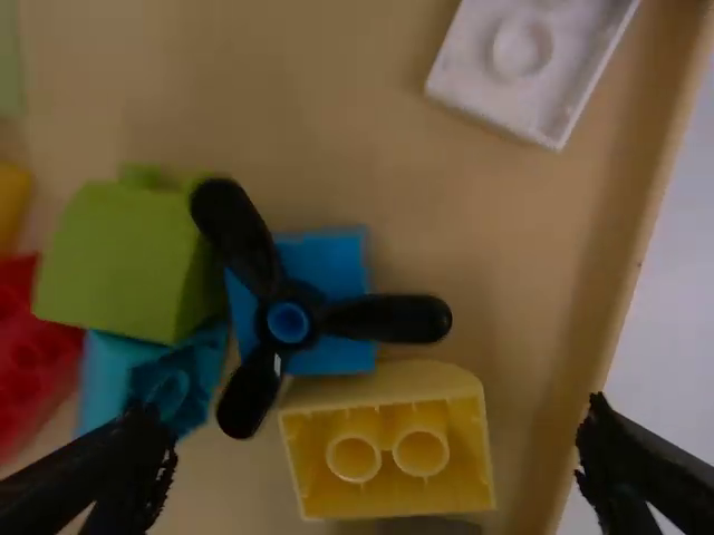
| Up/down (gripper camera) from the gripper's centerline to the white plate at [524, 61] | up |
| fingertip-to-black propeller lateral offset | 16 mm left |
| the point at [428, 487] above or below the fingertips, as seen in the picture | below |
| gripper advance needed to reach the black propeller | 10 mm |
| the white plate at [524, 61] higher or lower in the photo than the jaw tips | higher |
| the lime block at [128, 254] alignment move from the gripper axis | 51 mm left / 36 mm up |
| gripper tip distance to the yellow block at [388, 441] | 10 mm |
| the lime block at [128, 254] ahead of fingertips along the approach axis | 14 mm |
